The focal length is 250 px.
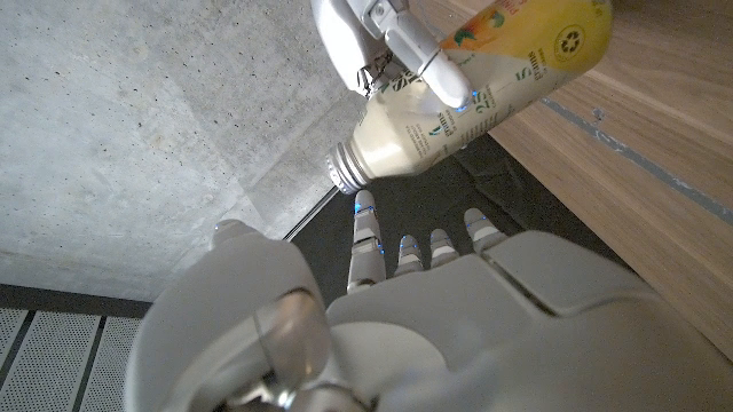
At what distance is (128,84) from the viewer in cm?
64.1

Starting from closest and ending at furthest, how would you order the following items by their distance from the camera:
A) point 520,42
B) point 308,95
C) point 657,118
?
point 520,42 < point 657,118 < point 308,95

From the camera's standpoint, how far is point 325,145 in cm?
95.2

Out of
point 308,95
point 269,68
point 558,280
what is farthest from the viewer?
point 308,95

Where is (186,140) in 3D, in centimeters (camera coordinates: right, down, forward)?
(-53.4, -20.4, 77.7)

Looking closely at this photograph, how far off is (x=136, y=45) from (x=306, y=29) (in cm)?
39.9

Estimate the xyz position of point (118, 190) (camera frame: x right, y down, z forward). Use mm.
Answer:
(-776, -66, 815)

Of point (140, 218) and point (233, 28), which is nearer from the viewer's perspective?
point (233, 28)

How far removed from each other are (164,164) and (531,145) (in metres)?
0.99

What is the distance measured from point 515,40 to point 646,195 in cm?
27.6

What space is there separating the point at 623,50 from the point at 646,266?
0.34m

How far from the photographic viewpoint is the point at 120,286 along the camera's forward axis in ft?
3.60

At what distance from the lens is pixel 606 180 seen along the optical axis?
0.34 metres

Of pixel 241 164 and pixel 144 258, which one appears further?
pixel 144 258

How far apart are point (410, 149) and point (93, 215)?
1.14 metres

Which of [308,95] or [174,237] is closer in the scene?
[308,95]

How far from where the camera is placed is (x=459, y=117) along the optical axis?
0.17 metres

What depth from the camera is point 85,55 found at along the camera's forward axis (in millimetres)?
581

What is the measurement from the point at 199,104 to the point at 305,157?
0.35 m

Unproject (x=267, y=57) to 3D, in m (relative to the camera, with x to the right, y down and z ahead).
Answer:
(-0.257, -0.392, 0.699)

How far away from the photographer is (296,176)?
3.287ft

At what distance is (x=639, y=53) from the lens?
7.75 inches

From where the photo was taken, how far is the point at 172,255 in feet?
3.52
